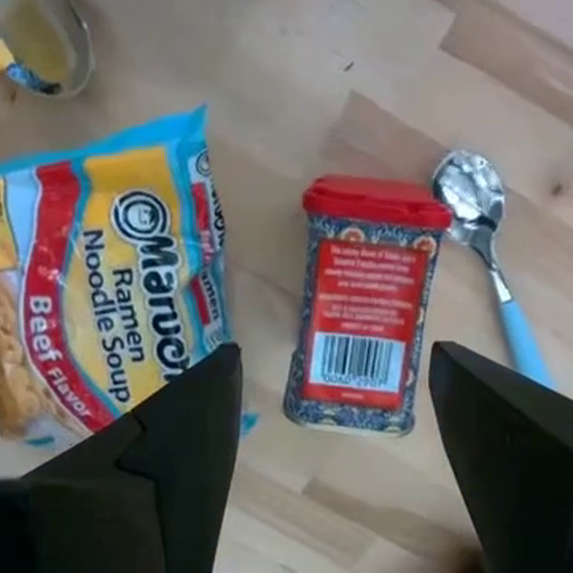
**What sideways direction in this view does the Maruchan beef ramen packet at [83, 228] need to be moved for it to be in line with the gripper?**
right

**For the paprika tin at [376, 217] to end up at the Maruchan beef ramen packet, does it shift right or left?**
left

